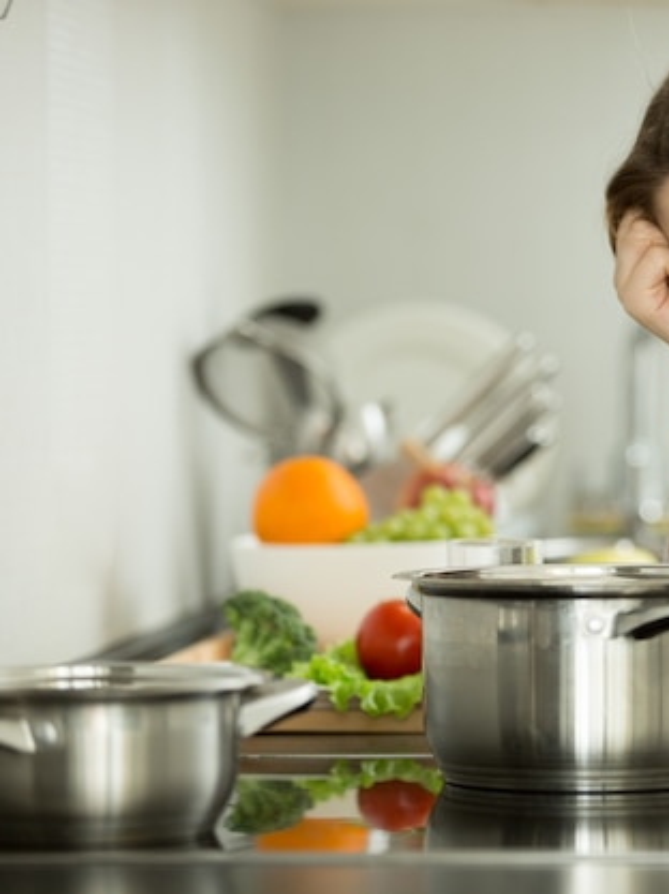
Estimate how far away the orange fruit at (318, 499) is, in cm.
311.9
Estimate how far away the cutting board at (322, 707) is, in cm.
248.7
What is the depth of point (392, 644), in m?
2.593
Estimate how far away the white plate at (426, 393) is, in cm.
452.5
